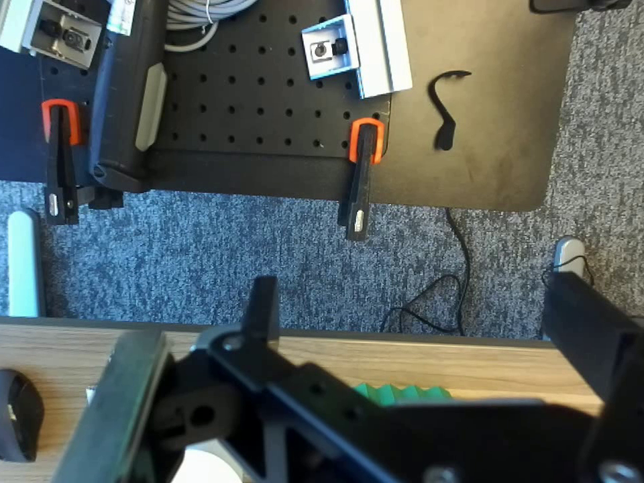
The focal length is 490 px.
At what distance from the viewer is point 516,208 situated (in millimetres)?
468

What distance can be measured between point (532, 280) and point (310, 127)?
0.98 metres

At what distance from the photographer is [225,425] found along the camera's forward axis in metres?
0.11

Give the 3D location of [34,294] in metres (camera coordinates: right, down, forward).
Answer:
(-0.703, 0.131, 1.208)

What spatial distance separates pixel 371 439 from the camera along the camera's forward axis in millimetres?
78

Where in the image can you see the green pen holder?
(404, 395)

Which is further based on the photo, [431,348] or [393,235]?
[393,235]

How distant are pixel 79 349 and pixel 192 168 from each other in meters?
0.22

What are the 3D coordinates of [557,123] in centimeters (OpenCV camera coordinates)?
(21.5, -10.8, 44.9)

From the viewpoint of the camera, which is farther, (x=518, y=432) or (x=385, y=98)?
(x=385, y=98)

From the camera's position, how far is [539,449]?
0.08m

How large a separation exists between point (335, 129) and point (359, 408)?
37.2cm

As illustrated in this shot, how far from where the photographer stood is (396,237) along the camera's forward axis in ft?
3.97

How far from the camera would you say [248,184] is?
45.2 centimetres

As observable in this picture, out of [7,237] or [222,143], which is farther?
[7,237]

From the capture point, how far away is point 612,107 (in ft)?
3.69

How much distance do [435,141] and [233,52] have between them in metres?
0.20

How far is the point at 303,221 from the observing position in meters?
1.21
